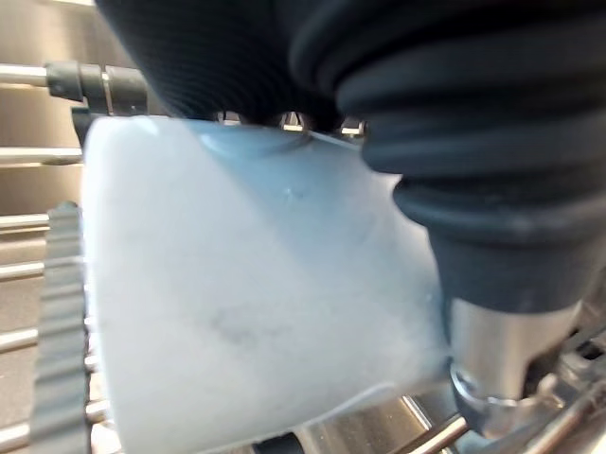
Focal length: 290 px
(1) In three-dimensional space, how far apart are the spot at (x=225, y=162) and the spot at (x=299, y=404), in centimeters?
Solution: about 6.0 cm
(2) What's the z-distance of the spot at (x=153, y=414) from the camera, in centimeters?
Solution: about 6.0 cm
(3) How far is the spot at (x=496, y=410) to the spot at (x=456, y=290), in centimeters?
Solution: about 3.7 cm
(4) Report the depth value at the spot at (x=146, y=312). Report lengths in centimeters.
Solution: about 5.8 cm
